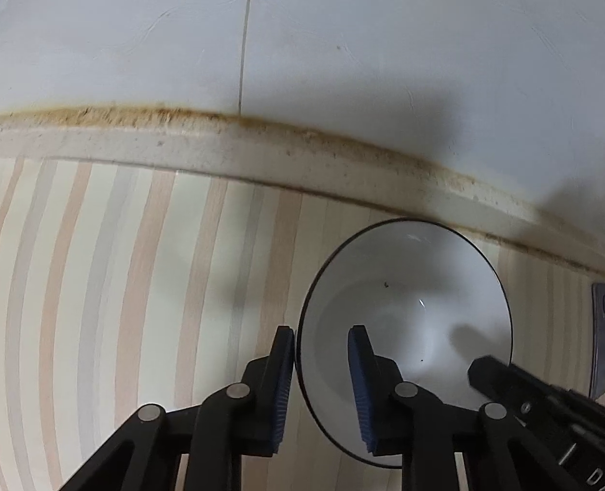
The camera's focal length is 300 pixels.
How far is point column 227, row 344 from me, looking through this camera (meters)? 0.157 meters.
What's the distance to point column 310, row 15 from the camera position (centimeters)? 9.2 centimeters.
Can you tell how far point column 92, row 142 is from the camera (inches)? 6.2 inches.
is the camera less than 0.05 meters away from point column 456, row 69 No.
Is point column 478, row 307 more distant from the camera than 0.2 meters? No.
